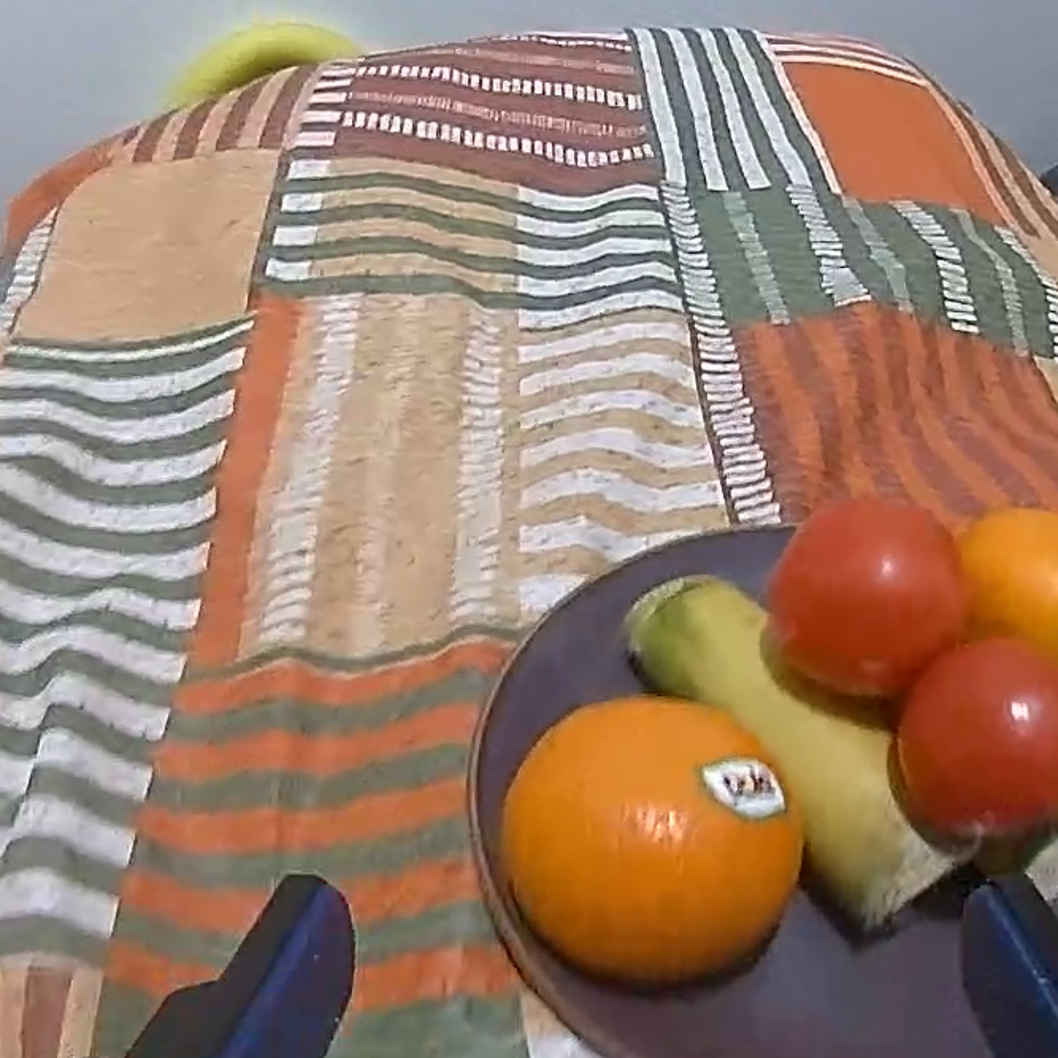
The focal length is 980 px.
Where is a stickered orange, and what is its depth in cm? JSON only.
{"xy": [652, 844], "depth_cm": 19.2}
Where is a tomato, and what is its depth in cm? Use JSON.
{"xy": [873, 579], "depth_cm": 21.8}
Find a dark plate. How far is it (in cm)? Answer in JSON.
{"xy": [836, 1038], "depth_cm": 21.1}
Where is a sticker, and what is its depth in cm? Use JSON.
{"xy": [739, 781], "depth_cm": 20.2}
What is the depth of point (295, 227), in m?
0.41
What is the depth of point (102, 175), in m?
0.41
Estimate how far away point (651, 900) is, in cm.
19.2
